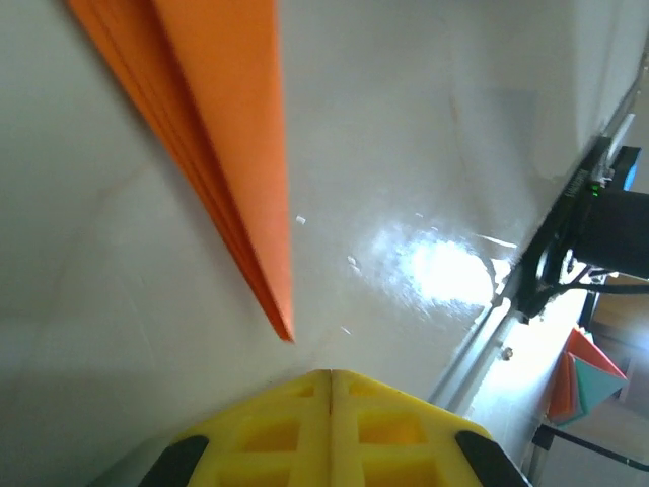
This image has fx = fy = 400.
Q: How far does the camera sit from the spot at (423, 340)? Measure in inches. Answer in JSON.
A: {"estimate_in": 6.3}
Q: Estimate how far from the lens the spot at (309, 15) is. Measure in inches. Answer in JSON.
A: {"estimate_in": 2.8}
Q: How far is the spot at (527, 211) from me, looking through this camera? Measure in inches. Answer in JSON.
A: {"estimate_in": 9.2}
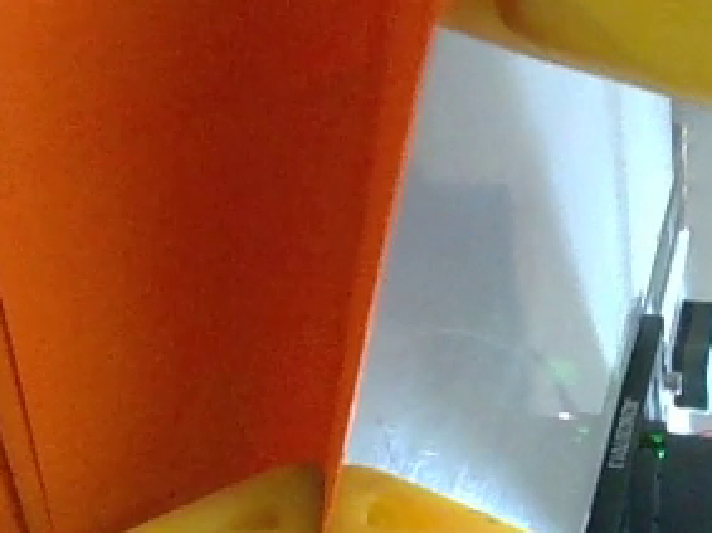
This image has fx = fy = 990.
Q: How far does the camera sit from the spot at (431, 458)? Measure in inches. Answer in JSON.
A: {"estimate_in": 7.7}
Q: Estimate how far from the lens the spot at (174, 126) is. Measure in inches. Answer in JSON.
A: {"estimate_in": 3.1}
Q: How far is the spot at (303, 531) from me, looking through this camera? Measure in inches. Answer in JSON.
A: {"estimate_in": 3.1}
